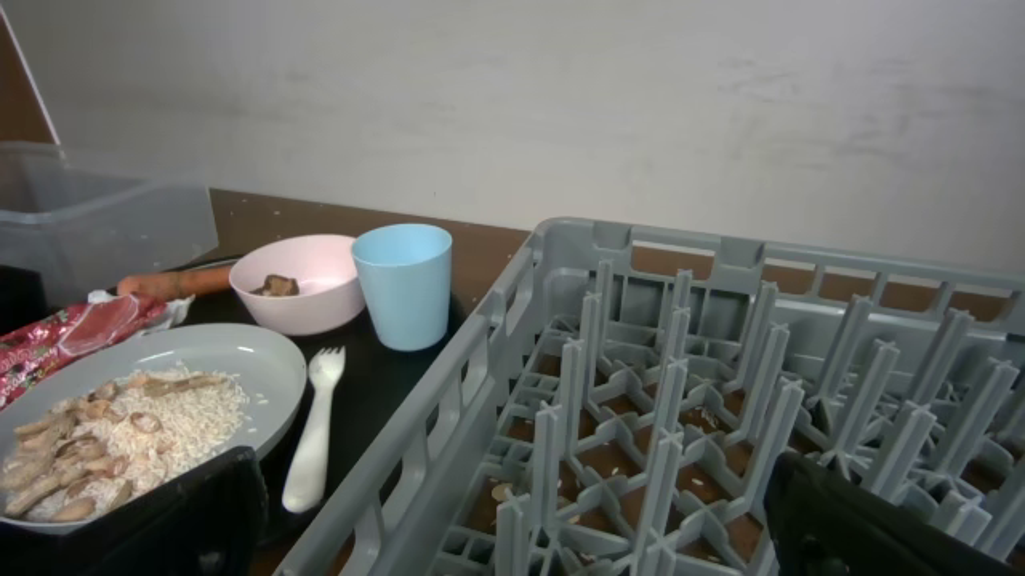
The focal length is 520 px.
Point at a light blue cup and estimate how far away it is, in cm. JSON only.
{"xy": [404, 250], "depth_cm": 43.6}
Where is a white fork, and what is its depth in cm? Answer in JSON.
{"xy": [308, 472], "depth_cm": 30.3}
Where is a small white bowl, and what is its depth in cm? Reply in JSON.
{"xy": [311, 258], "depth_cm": 49.6}
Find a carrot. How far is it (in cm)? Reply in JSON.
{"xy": [168, 285], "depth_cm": 47.3}
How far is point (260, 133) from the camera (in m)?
0.737
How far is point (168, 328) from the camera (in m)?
0.432
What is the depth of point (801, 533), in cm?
8.2
